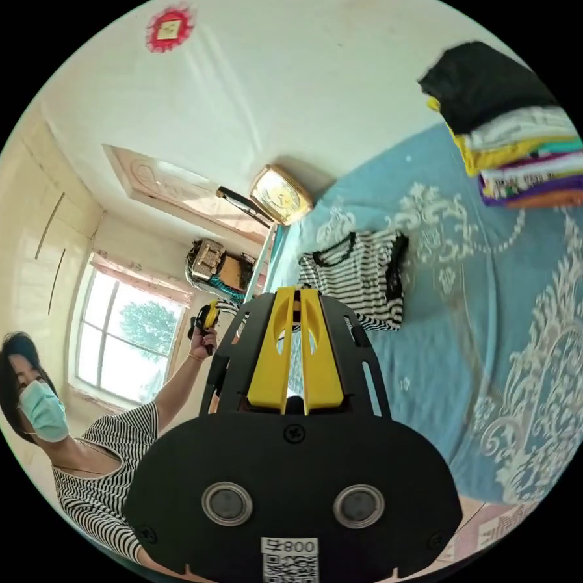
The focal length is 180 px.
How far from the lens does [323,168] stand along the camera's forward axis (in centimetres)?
89.3

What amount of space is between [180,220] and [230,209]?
95.2 cm

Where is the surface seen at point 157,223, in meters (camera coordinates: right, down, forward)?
(-2.187, -1.101, 2.391)

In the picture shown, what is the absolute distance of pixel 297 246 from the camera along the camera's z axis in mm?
1069

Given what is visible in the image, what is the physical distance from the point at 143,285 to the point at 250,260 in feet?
6.810

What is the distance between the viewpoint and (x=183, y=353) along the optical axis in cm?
310.0

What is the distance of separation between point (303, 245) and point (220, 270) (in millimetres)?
2067

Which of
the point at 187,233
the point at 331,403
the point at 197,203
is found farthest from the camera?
the point at 187,233

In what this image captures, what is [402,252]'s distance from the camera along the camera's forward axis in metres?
0.443

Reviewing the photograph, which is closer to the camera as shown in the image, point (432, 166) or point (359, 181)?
point (432, 166)

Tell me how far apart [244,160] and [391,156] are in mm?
878

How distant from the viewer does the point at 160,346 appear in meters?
3.066

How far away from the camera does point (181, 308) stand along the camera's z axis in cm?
316.4

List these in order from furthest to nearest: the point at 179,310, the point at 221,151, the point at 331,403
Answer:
1. the point at 179,310
2. the point at 221,151
3. the point at 331,403

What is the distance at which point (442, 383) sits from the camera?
254 millimetres

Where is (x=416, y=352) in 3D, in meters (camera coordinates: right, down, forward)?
(0.276, 0.134, 0.330)

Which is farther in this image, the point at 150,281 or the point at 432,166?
the point at 150,281

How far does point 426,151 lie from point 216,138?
3.591ft

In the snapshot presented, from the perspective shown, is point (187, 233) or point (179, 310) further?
point (179, 310)

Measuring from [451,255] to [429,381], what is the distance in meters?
0.284

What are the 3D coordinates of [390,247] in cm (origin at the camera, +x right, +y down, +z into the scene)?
(29.5, -13.2, 48.4)

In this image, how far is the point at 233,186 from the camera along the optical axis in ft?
4.215

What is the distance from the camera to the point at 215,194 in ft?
5.038
